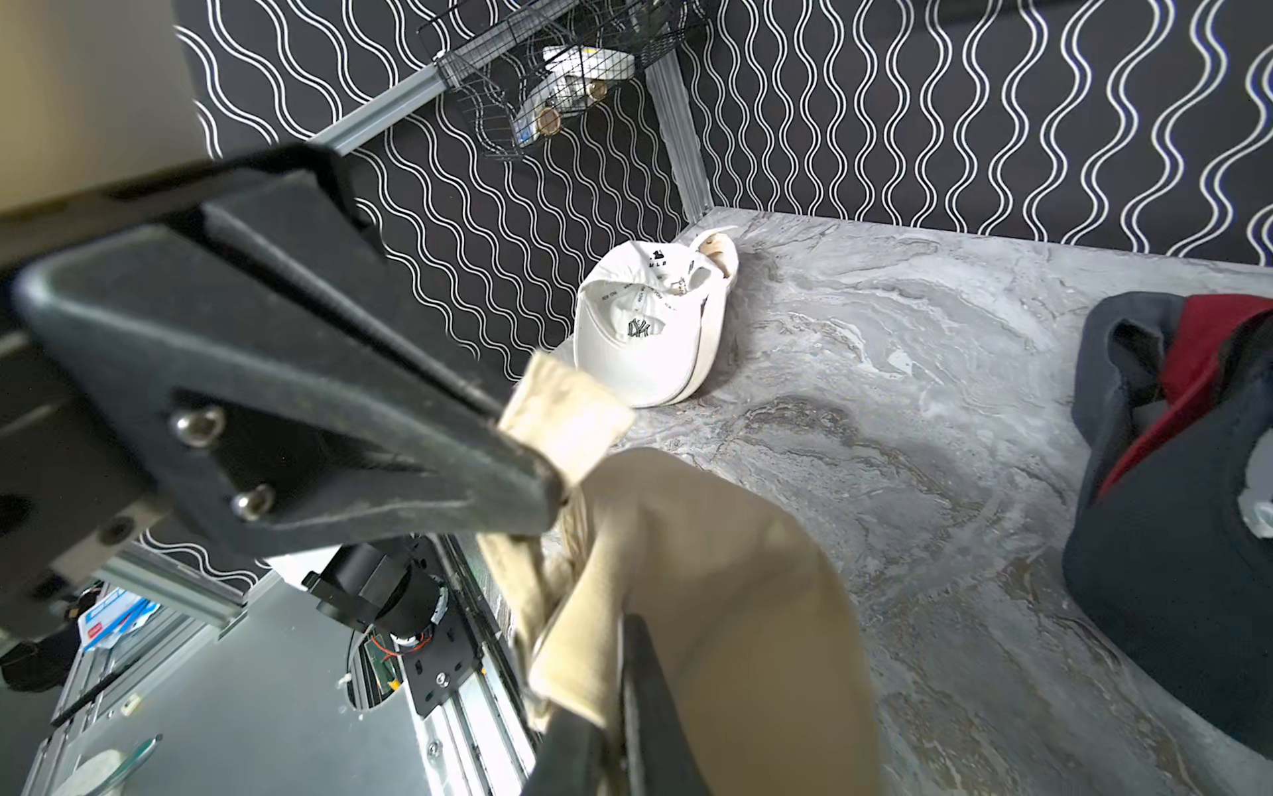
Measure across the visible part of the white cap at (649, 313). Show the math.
Actual size: about 19.8 cm
Endpoints: (578, 296), (719, 331)
Apparent size = sqrt((719 - 578)^2 + (331 - 296)^2) = 145 px
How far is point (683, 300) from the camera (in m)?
0.63
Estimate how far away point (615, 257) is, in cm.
65.7
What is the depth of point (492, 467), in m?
0.08
